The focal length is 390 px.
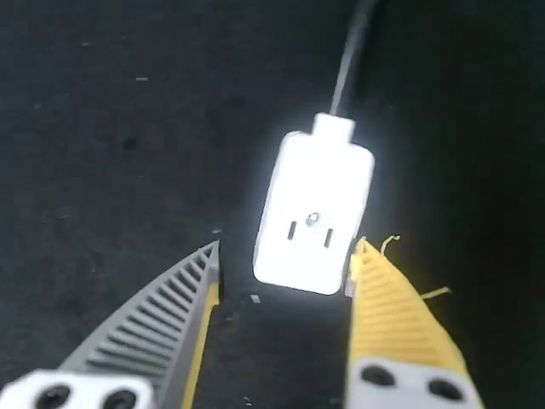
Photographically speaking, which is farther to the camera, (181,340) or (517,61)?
(517,61)

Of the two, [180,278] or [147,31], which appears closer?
[180,278]

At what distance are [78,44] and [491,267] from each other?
0.17 metres

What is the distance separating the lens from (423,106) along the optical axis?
0.14 m

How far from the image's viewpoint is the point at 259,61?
0.14 meters

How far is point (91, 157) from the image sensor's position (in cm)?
14.3

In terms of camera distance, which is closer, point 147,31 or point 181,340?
point 181,340

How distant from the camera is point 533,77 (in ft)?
0.45

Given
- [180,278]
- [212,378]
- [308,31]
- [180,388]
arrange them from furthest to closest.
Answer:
[212,378] → [308,31] → [180,278] → [180,388]

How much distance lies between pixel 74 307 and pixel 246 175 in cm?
8.7

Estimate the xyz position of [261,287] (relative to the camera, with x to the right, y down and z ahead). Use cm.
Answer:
(-0.1, 3.5, 15.4)

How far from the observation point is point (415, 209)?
0.481 feet

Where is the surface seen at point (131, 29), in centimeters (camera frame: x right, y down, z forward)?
(-4.5, -5.8, 13.3)

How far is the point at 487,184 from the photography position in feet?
0.47

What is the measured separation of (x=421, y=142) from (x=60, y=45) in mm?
132

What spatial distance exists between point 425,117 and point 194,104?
0.271 feet

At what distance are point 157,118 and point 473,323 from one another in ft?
0.48

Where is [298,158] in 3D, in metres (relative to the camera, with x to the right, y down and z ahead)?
(0.010, -0.012, 0.115)

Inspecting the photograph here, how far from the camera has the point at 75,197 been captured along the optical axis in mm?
146

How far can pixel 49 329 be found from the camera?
158mm

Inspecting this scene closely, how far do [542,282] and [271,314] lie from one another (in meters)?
0.11

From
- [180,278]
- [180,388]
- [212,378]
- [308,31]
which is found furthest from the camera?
[212,378]

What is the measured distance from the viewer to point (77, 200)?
0.480 feet
